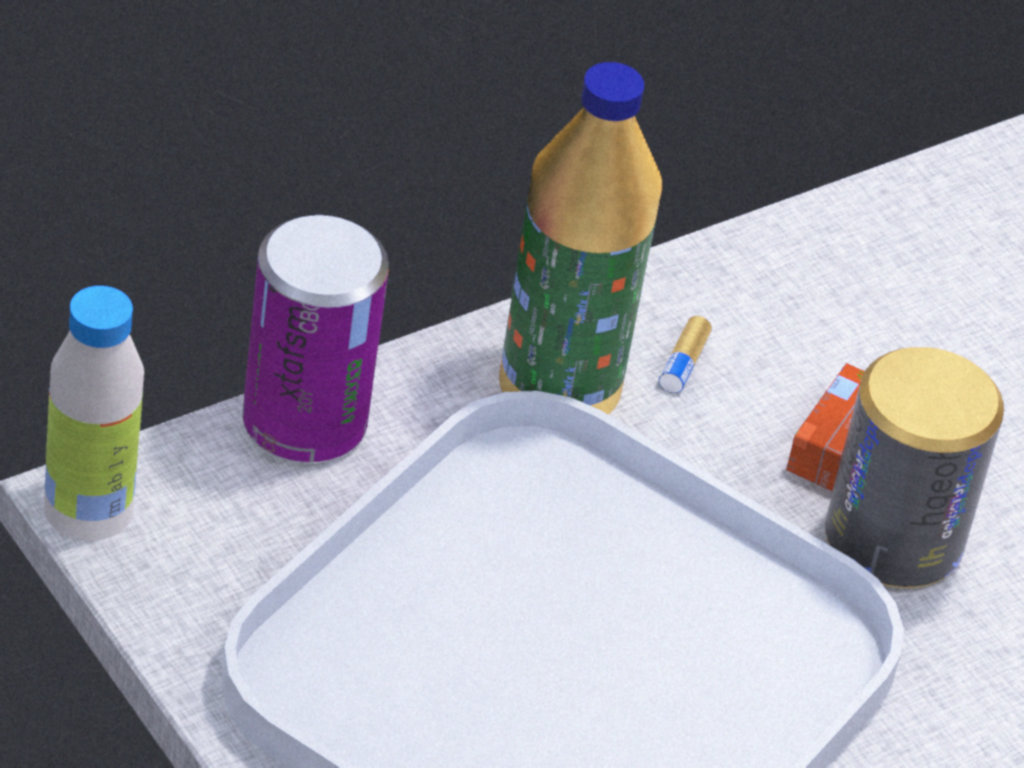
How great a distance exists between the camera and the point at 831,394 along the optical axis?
83.53 inches

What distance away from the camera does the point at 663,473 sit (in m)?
2.087

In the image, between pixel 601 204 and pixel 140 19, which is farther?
pixel 140 19

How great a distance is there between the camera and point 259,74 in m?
3.746

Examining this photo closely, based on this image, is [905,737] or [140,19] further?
[140,19]

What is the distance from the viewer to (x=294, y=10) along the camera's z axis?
3.818m

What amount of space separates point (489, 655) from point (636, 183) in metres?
0.249

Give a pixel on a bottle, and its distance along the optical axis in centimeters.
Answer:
(584, 249), 203.0 centimeters

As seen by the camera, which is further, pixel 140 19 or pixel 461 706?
pixel 140 19

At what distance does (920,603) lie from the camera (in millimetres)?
2060

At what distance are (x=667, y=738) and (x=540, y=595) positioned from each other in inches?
4.26

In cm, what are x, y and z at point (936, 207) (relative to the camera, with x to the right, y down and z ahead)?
(24.2, -10.1, 228.0)

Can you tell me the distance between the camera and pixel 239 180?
3638mm

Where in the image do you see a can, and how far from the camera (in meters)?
[314, 338], 2.009 meters

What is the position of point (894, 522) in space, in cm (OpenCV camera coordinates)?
(19.4, 7.0, 202.8)

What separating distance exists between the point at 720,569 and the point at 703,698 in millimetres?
89

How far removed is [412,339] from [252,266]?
4.659 ft

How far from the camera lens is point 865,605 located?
204.4 centimetres

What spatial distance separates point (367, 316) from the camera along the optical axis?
201.3 centimetres
